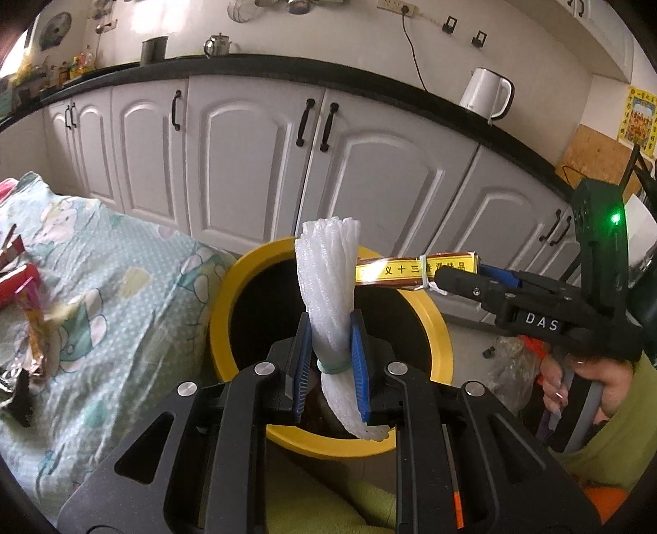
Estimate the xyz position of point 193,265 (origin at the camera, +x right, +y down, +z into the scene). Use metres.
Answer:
(-0.126, 0.003, 0.214)

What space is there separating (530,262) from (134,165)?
147.6 centimetres

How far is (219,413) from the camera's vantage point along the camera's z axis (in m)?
0.061

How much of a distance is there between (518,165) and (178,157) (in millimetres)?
1002

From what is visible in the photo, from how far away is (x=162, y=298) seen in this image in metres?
0.175

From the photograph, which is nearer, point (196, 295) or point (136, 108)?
point (196, 295)

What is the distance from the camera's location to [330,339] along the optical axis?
10.8 centimetres

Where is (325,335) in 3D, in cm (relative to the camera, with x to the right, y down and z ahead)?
(-0.1, 3.2, 10.8)

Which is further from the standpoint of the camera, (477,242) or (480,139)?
(477,242)

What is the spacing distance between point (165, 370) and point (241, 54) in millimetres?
1301

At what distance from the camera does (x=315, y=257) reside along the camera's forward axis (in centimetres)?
11.1

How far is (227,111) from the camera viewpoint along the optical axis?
1.813ft

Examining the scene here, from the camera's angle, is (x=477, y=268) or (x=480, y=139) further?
(x=480, y=139)

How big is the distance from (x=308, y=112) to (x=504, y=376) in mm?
1095

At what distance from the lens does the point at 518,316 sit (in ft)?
0.373

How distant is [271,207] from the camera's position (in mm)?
733

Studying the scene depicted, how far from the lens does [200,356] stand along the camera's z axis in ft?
0.599

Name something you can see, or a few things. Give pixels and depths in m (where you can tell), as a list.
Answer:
- white foam net sleeve (328, 270)
- green flowered cloth (102, 296)
- black countertop (369, 88): 0.462 m
- white electric kettle (486, 96): 0.663 m
